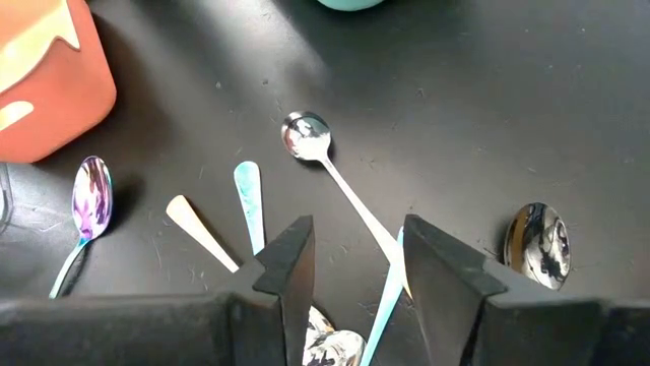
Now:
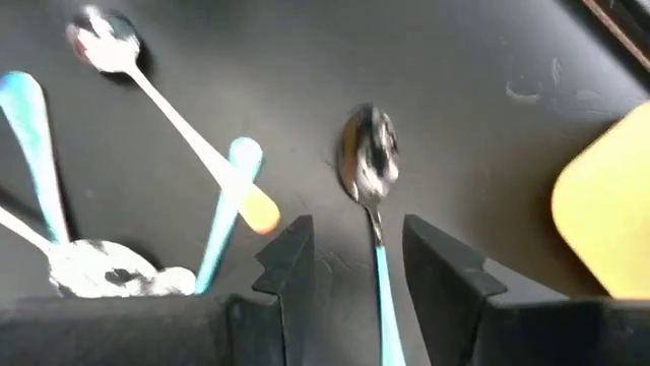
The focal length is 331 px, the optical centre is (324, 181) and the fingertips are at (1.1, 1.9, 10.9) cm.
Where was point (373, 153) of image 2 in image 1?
[542, 253]
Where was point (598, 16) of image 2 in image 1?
out of view
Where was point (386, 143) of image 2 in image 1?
[557, 247]
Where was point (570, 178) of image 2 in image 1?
out of view
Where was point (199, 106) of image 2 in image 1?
[377, 190]
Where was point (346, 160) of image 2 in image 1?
[512, 254]
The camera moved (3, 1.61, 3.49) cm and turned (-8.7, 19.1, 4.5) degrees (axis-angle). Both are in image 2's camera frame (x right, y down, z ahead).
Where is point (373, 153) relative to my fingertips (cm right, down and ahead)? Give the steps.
Same point in image 1: (542, 253)
Lens distortion: small, but there's too little parallax to triangulate reliably
Depth by eye ≈ 18.3 cm
Right of the camera = (x − centre x) × depth / focal length = (373 − 324) × 18.3 / 331 = 2.7 cm
Down from the camera = (y − centre y) × depth / focal length = (153 − 181) × 18.3 / 331 = -1.5 cm
Offset = (right, down, depth) − fingertips = (2.7, -1.5, 18.3) − (1.1, 1.9, 10.9) = (1.6, -3.4, 7.4) cm
Between the fingers? no
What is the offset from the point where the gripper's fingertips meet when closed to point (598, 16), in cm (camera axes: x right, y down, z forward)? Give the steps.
Same point in image 1: out of view, so can't triangulate
Depth by eye ≈ 22.5 cm
Right of the camera ≈ 18.9 cm
Down from the camera ≈ -11.4 cm
Offset = (right, down, depth) − fingertips = (18.9, -11.4, 22.5) − (1.1, 1.9, 10.9) = (17.8, -13.3, 11.6) cm
Between the fingers? no
